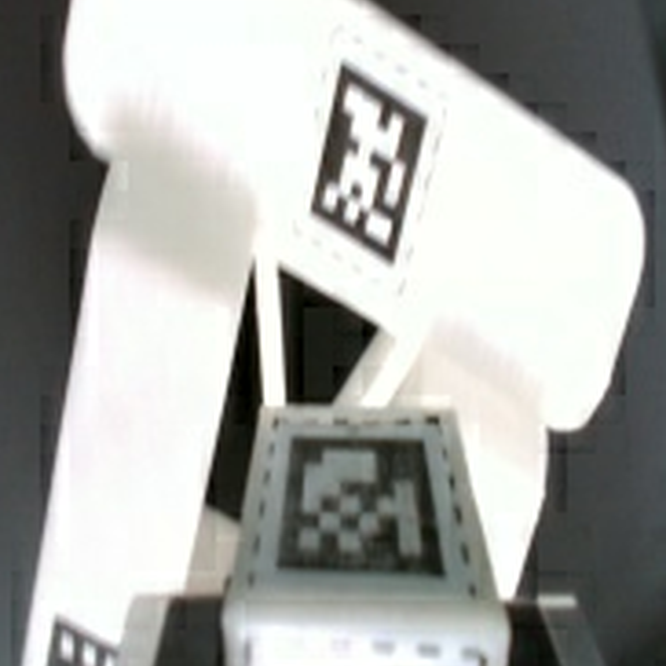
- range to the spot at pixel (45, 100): 7.9 inches.
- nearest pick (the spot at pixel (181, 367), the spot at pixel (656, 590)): The spot at pixel (181, 367).
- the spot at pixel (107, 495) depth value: 4.8 inches.
